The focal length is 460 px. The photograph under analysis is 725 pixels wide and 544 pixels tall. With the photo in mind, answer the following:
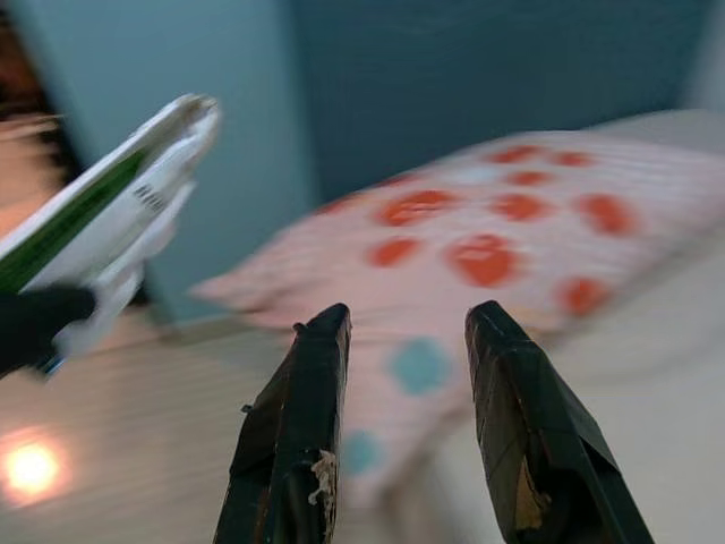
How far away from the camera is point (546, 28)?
2.792 ft

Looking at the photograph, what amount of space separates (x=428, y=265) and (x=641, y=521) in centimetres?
40.4

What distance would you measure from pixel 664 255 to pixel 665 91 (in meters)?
0.623

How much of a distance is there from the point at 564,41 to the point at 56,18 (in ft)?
2.996

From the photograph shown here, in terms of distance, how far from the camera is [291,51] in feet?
2.803

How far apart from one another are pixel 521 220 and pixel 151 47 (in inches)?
29.16

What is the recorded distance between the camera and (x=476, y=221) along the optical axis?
19.61 inches

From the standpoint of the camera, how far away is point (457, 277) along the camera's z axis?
45.0 cm

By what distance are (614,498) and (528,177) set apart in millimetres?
538

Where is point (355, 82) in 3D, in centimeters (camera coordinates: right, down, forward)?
(-1.4, -34.3, 85.4)

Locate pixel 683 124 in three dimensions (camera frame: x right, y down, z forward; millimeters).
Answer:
(632, -283, 909)

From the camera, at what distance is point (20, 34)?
808mm

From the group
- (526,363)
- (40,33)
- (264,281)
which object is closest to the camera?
(526,363)

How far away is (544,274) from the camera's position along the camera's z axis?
0.468m

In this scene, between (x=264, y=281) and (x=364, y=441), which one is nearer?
(x=364, y=441)

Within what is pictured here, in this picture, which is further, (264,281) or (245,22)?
(245,22)

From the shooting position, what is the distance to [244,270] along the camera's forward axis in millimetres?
620

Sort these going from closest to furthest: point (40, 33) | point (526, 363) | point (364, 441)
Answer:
point (526, 363), point (364, 441), point (40, 33)

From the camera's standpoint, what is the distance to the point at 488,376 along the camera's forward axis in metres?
0.086

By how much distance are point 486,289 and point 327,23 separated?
0.597 metres

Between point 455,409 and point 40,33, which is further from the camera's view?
point 40,33

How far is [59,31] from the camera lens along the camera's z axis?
81.0 centimetres

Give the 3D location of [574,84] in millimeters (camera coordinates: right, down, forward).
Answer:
(422, -365, 917)
